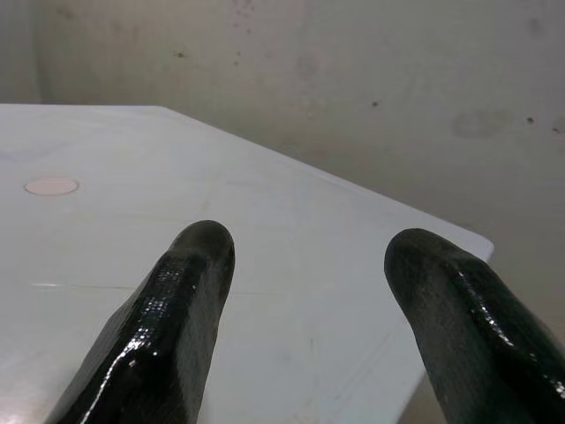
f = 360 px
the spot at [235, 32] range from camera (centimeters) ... 82.8
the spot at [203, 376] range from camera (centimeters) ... 7.3
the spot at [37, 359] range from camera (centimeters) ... 21.5
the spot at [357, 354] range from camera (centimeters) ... 25.5
